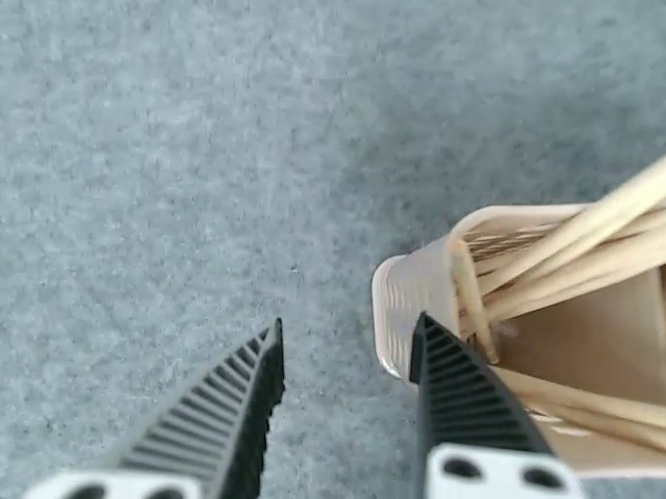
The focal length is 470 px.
Does the point at <80, 381> sit beyond the 0.4 meters mark from the camera?
A) Yes
B) No
B) No
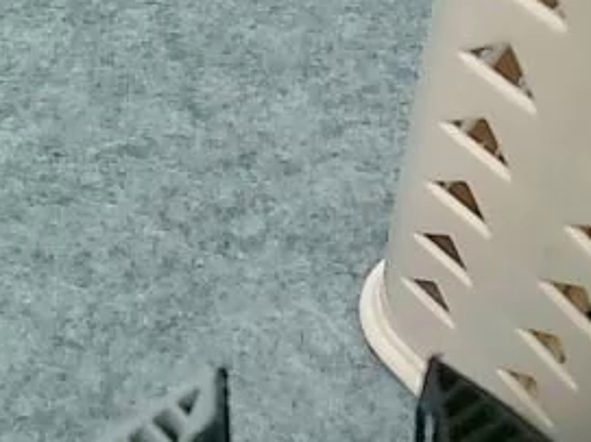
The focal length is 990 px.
Does the point at <367, 323> sit beyond the 0.47 meters mark from the camera?
A) Yes
B) No
B) No
